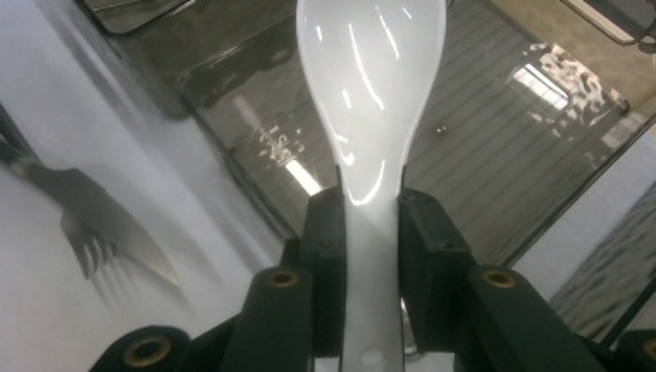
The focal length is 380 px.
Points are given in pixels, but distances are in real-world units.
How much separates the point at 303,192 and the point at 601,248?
18.7 cm

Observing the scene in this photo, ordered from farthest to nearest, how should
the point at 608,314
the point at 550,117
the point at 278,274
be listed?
the point at 550,117
the point at 608,314
the point at 278,274

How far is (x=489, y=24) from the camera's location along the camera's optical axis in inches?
11.42

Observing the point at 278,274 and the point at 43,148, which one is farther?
the point at 43,148

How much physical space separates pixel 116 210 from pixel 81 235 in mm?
35

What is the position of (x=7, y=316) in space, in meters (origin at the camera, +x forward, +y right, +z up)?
(0.200, -0.169, -0.069)

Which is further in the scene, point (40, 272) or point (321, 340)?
point (40, 272)

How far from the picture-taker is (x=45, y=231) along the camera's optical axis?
21.8cm

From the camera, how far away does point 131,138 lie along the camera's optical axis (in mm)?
243

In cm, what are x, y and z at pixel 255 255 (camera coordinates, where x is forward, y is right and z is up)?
(21.7, -4.2, -4.0)

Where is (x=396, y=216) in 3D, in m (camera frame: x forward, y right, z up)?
(0.090, 0.017, -0.007)

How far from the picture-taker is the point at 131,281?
209 millimetres

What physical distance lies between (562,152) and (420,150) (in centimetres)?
9.7

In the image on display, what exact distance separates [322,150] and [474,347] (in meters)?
0.19

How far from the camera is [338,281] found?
0.239 ft

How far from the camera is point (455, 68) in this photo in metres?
0.27

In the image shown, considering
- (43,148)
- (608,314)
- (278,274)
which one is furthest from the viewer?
(43,148)

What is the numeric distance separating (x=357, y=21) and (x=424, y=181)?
0.516 feet

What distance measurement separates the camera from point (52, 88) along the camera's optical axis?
0.26 metres

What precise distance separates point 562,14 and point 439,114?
0.395 ft

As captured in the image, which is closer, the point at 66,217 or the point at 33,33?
the point at 66,217

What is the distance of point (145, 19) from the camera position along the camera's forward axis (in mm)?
278

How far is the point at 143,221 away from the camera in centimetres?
22.2
